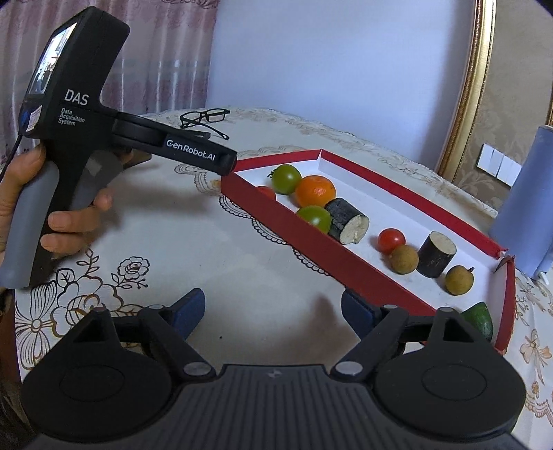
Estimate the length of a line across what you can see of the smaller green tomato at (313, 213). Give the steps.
Actual size ≈ 2.8 cm
Edge pixels: (304, 207), (330, 225)
Size in pixels = √((330 - 304)² + (225 - 207)²) = 32 px
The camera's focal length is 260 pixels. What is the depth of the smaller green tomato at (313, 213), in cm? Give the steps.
Depth = focal length × actual size / size in pixels = 260 × 2.8 / 32 = 22.8 cm
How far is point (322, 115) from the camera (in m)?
1.009
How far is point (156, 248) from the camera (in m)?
0.199
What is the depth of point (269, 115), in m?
0.759
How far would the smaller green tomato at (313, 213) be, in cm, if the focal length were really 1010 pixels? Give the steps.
Depth = focal length × actual size / size in pixels = 1010 × 2.8 / 32 = 88.4 cm
